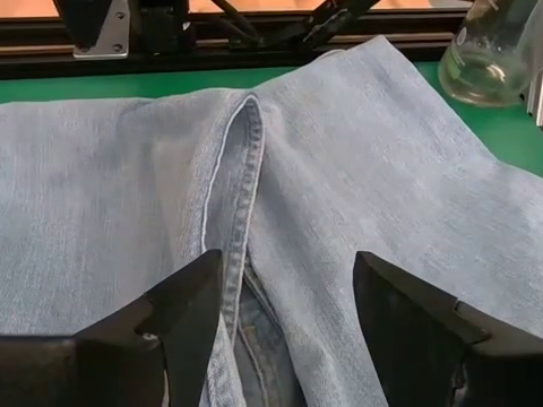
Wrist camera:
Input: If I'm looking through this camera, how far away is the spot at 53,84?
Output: 32.9cm
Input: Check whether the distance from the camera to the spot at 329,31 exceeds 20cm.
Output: Yes
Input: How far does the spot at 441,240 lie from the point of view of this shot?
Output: 27.6cm
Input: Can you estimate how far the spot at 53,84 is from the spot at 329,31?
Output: 27.2cm
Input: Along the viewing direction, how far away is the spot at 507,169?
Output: 31.3cm
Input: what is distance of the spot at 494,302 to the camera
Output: 25.4cm
